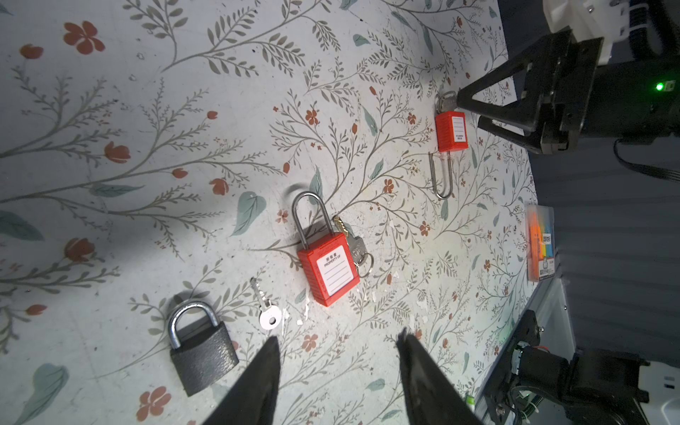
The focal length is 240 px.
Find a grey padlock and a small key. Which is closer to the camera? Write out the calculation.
Grey padlock: pixel (202, 353), depth ~ 14.8 cm
Small key: pixel (266, 309), depth ~ 18.3 cm
Depths: 14.8 < 18.3
Closer: grey padlock
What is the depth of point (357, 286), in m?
0.233
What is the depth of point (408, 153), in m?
0.284
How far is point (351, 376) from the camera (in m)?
0.225
